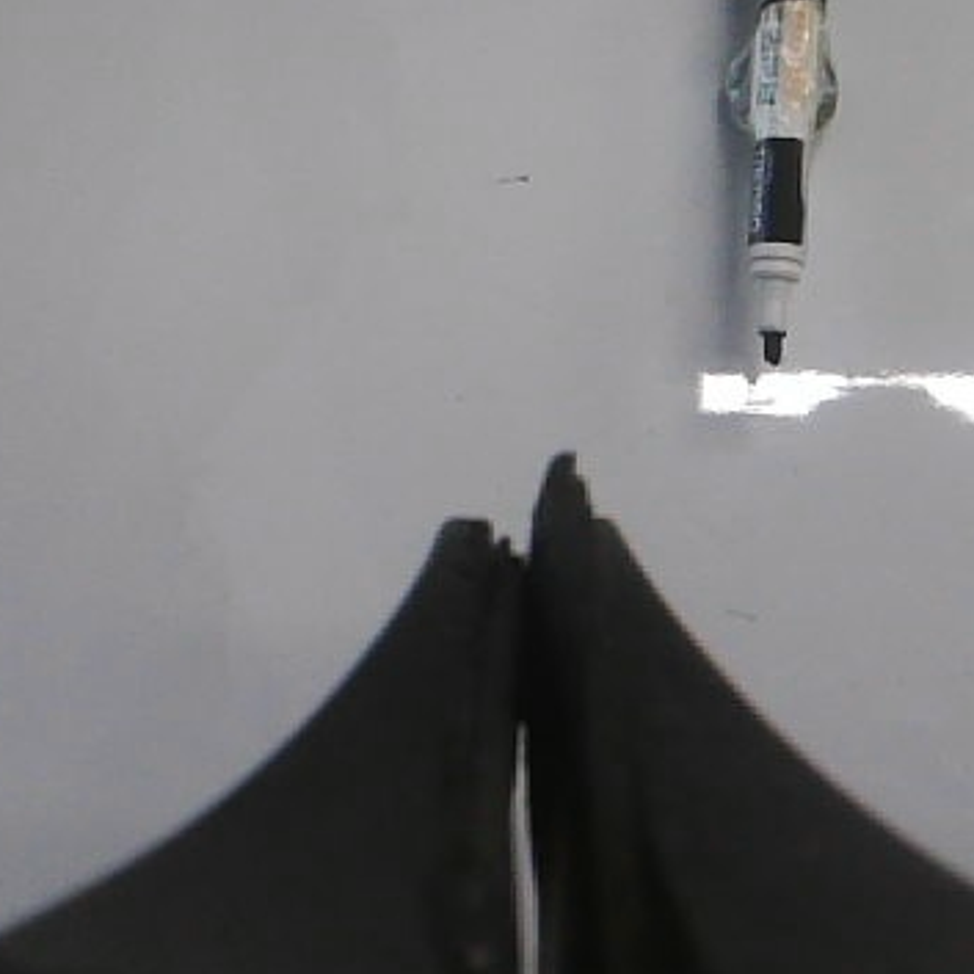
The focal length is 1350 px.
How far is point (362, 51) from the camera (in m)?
0.392
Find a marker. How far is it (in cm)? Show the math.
Pixel: (784, 120)
Endpoints: (734, 110), (831, 112)
Apparent span = √((831 - 734)² + (112 - 110)²) = 97 px
True span ≈ 2.6 cm
Distance from the camera = focal length · true span / apparent span = 1350 · 2.6 / 97 = 36.2 cm
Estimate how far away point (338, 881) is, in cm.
6.5
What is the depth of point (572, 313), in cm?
37.6
